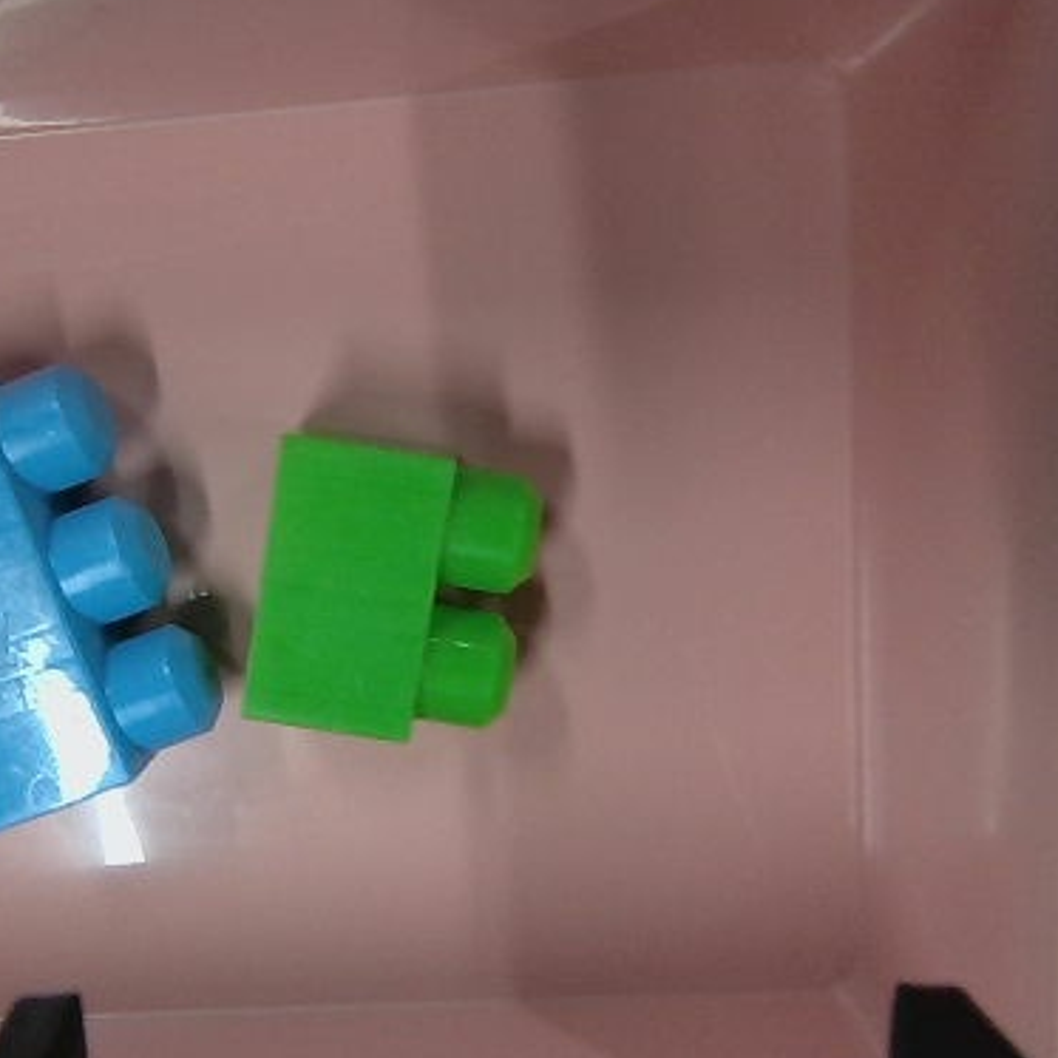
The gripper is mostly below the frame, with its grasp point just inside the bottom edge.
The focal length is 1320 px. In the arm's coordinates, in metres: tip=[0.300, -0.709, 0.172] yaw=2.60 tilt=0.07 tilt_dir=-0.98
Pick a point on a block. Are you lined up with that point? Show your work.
Block: at (1, 585)
Going straight down, the gripper lands at: (479, 719)
Error right in the picture ≈ -0.106 m
Error up in the picture ≈ 0.040 m
Picture right, in the arm's axes = (cos(yaw), sin(yaw)) = (cos(2.60), sin(2.60)) = (-0.857, 0.516)
Picture up, in the arm's axes = (-sin(yaw), cos(yaw)) = (-0.516, -0.857)
Move = error right × picture right + error up × picture up = -0.106 × (-0.857, 0.516) + 0.040 × (-0.516, -0.857) = (0.070, -0.089) m
Goal = tip + move = (0.300, -0.709) + (0.070, -0.089) = (0.370, -0.798) m
Length of the move = √(0.070² + (-0.089)²) = 0.113 m
Lined up (within 0.02 m)? 0.113 ≥ 0.02, so no
